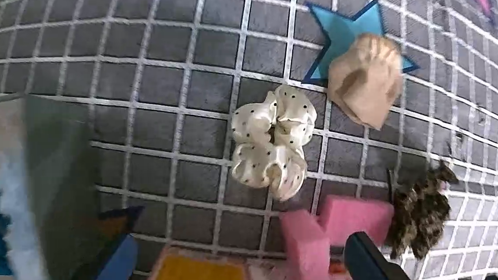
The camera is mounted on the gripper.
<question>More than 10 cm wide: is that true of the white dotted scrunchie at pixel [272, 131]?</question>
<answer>Nope</answer>
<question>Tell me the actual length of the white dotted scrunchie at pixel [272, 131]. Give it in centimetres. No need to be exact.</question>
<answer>9 cm</answer>
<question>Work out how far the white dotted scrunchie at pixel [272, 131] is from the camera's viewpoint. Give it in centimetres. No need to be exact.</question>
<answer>23 cm</answer>
